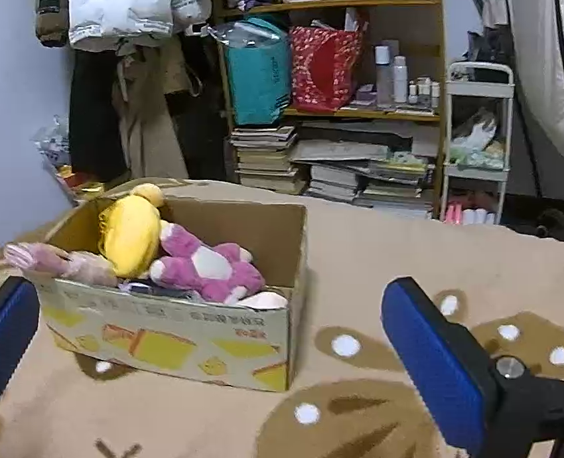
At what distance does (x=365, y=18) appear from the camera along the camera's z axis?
3.503ft

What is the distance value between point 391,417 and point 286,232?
209mm

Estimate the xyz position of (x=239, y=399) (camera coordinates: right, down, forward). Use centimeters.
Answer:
(-3.2, 15.2, 34.2)

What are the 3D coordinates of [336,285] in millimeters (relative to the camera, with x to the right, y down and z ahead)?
(65, 67, 475)

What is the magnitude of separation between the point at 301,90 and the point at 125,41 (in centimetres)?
53.9

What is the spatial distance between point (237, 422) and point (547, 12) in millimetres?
805

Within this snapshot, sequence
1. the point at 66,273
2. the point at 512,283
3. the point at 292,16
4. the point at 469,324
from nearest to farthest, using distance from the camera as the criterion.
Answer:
the point at 66,273
the point at 469,324
the point at 512,283
the point at 292,16

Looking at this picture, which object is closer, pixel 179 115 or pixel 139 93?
pixel 139 93

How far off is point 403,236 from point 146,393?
38.9 centimetres

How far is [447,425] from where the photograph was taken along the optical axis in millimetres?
77

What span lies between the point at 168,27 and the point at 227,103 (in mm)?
340

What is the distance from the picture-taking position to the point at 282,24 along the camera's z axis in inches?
44.38

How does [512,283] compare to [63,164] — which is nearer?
[512,283]

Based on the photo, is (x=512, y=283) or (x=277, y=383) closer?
(x=277, y=383)

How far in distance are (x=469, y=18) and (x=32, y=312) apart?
140.3cm

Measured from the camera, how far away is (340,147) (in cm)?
125.3

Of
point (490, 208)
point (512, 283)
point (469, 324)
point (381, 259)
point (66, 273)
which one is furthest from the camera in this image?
point (490, 208)

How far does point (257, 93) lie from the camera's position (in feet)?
3.85

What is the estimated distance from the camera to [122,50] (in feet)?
3.53

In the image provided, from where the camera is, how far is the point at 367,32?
45.58 inches

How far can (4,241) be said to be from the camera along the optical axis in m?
1.21

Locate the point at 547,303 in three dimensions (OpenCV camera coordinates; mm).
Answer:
(311, 98, 400)

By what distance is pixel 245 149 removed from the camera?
1298mm
